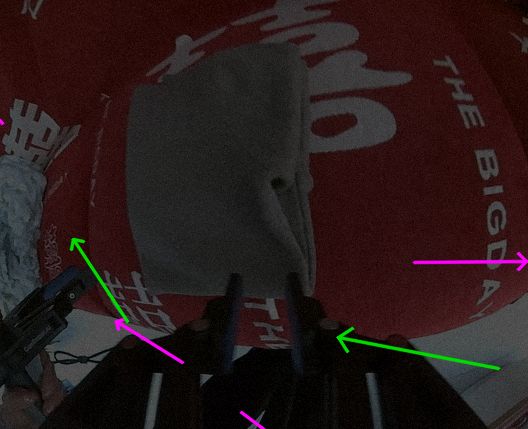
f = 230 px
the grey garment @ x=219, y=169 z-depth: 193mm
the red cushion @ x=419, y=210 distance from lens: 171mm
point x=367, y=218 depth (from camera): 188mm
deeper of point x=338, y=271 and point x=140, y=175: point x=140, y=175
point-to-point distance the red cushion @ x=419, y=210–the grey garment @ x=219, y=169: 178mm
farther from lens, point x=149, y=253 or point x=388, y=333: point x=149, y=253
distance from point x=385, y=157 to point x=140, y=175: 254mm
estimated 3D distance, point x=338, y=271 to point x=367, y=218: 53mm
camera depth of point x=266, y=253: 182mm
